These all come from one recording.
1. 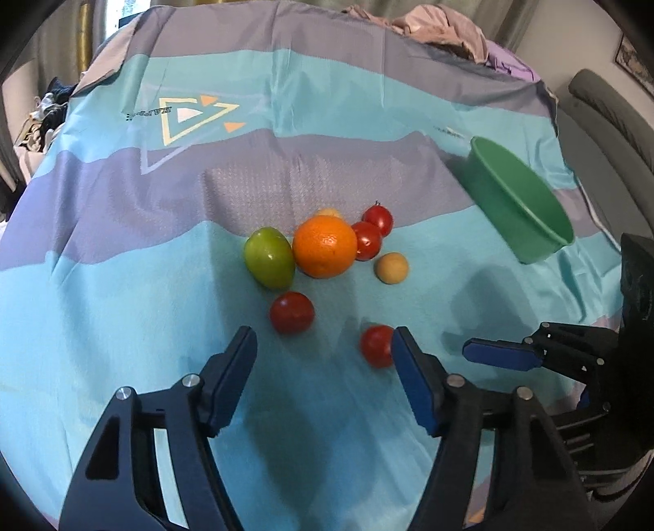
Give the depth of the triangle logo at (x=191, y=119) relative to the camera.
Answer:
0.271 m.
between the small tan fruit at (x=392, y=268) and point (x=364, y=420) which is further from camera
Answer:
The small tan fruit at (x=392, y=268).
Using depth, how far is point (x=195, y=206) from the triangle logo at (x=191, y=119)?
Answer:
0.214 m.
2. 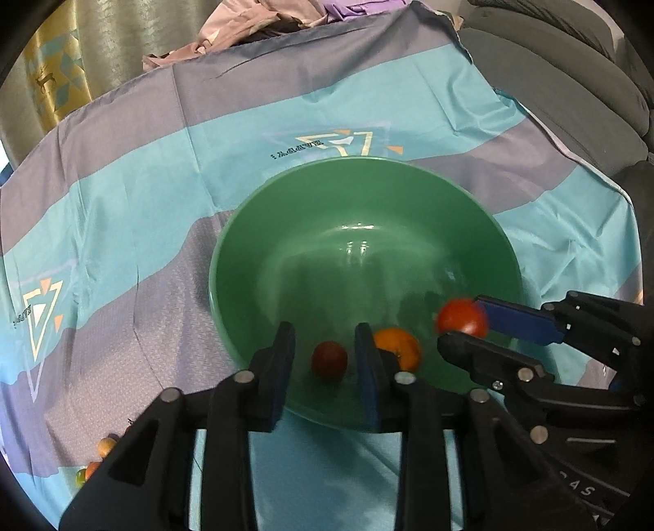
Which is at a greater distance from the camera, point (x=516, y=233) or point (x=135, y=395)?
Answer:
Point (x=516, y=233).
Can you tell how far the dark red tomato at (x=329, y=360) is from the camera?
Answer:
0.159 m.
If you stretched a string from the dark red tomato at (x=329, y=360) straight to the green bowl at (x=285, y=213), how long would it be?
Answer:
0.123 m.
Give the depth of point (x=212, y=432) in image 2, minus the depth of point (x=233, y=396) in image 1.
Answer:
-0.029 m.
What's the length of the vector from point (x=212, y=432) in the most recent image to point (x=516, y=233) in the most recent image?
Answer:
0.370 m.
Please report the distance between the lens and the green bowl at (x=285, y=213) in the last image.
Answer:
0.207 m.
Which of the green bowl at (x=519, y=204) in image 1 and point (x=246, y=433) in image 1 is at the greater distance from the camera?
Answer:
The green bowl at (x=519, y=204) in image 1.
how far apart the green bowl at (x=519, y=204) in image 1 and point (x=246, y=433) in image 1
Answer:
0.298 m.
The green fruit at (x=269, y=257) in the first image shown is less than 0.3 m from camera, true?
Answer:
Yes.
